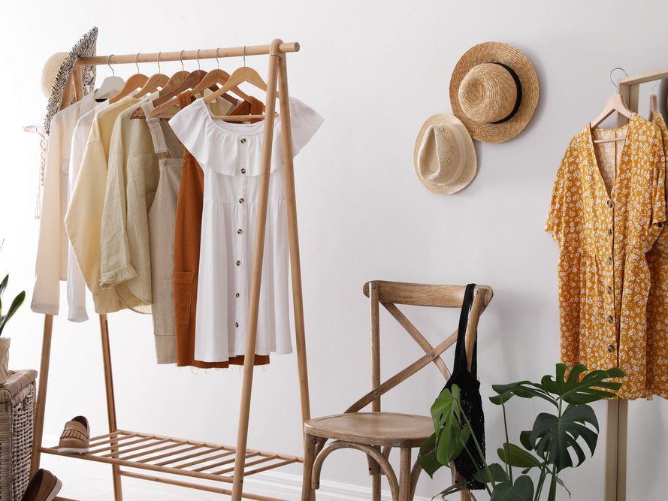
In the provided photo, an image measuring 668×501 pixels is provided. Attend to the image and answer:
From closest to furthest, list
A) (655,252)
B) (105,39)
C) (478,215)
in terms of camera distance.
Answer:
(655,252) → (478,215) → (105,39)

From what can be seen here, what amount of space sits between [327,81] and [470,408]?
1.45m

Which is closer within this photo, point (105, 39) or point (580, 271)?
point (580, 271)

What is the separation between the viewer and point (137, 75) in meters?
2.52

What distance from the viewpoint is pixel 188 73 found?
240 cm

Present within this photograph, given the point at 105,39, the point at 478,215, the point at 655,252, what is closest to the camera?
the point at 655,252

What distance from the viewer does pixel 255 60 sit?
118 inches

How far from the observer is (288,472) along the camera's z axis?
9.82 ft

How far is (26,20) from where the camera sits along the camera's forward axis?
3.65 metres

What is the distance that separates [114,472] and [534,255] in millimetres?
1862

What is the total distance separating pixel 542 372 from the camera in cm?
242

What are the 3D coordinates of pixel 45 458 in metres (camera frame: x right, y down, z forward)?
(-1.47, 1.06, 3.63)

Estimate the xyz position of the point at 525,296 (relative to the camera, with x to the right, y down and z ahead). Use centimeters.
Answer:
(66, 16, 246)

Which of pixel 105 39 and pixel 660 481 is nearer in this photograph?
pixel 660 481

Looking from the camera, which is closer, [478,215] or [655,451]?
[655,451]

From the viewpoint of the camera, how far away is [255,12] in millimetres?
3006

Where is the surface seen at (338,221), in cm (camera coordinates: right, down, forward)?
(2, -12, 285)

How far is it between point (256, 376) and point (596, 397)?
1.53 m

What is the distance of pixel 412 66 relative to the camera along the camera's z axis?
2671 mm

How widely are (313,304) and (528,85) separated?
1.17 m

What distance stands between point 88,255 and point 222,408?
1117 mm

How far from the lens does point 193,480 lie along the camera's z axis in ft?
10.6

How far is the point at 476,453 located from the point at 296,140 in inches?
43.4
